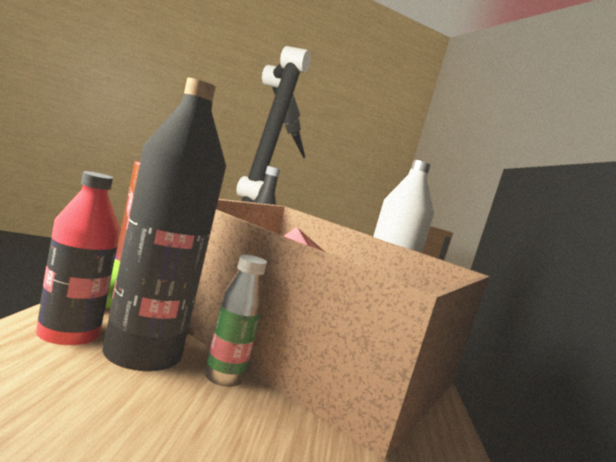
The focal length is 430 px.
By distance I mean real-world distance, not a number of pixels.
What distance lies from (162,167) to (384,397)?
0.314m

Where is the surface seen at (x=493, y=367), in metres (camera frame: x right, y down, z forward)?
(0.413, 0.305, 0.949)

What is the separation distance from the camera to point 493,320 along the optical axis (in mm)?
1016

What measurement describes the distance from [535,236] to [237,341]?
2.428ft

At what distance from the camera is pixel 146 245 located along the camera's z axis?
1.419 feet

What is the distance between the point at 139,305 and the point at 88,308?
0.073m

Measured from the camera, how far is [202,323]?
55.3 cm

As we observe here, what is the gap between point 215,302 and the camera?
0.541 meters

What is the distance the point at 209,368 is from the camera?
473 millimetres

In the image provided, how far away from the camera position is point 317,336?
1.502 ft

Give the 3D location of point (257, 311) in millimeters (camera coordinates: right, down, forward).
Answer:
(-55, 88, 465)

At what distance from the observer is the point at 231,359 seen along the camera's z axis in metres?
0.463

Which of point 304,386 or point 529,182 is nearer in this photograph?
point 304,386

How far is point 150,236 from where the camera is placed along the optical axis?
0.431m

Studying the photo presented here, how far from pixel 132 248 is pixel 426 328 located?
30.4 cm

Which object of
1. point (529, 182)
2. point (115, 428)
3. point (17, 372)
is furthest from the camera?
point (529, 182)

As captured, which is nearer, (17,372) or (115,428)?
(115,428)
